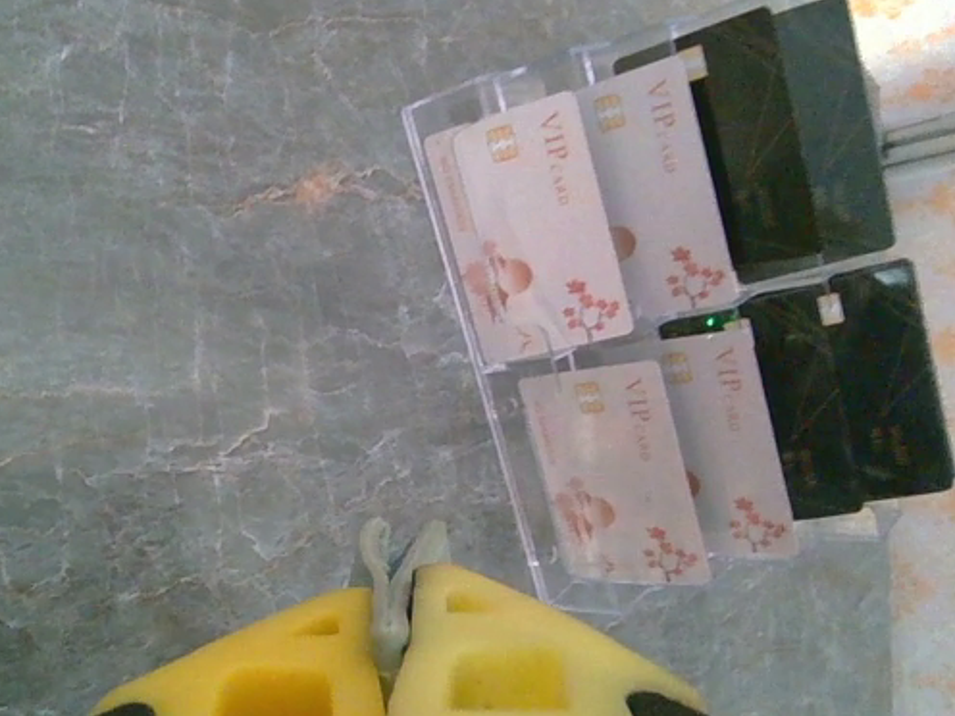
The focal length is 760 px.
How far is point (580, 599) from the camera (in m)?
0.309
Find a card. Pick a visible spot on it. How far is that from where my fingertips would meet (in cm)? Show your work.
Where the fingertips would meet: at (393, 609), depth ≈ 9.4 cm
Card: at (599, 422), depth ≈ 27.8 cm
Forward = object depth − fingertip depth = 27.8 − 9.4 = 18.4 cm
Right of the fingertips ≈ 7.8 cm
Down from the fingertips ≈ 0.0 cm
Distance = √(forward² + right² + down²) = √(18.4² + 7.8² + 0.0²) = 20.0 cm
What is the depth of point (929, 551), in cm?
63.3
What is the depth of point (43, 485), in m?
0.178
